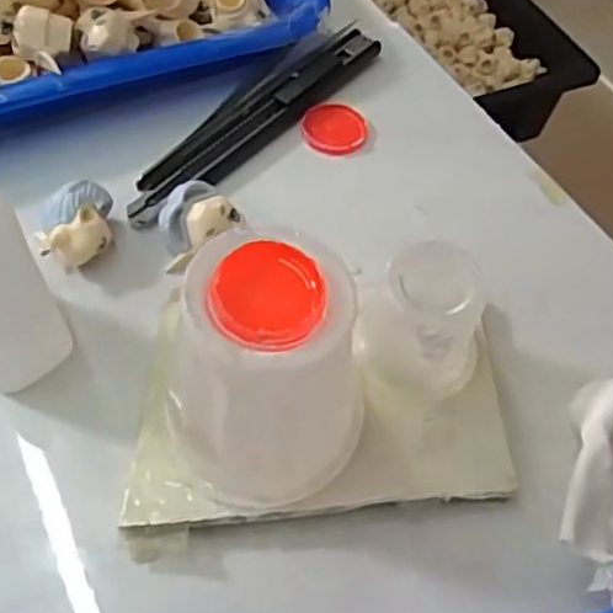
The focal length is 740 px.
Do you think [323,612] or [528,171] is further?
[528,171]

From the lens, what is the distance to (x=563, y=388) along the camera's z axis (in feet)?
0.785

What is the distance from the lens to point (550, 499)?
21.8cm

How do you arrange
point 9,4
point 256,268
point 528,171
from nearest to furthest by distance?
point 256,268 → point 9,4 → point 528,171

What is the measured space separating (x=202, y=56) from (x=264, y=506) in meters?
0.169

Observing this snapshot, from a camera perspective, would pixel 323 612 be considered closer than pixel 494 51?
Yes

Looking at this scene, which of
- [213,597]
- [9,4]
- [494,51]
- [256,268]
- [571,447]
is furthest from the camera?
[494,51]

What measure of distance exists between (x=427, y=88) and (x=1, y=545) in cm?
23.6

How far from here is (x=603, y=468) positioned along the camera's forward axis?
0.203 meters

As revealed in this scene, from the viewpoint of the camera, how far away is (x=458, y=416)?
0.222m

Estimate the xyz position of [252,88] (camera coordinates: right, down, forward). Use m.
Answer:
(-0.022, -0.090, 0.297)

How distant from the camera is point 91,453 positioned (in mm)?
216

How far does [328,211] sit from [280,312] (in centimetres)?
10.9

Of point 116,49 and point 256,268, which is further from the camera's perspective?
point 116,49

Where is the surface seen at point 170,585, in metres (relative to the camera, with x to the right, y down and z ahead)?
(-0.036, 0.073, 0.200)

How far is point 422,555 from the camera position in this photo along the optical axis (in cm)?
20.9

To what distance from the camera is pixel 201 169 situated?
0.884 feet

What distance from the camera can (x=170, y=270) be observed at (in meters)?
0.251

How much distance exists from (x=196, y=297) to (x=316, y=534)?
8.3 cm

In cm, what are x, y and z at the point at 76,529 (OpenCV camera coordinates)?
(-6.3, 6.0, 20.4)

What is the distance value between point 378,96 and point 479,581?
0.191 m

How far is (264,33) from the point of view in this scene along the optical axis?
0.282m
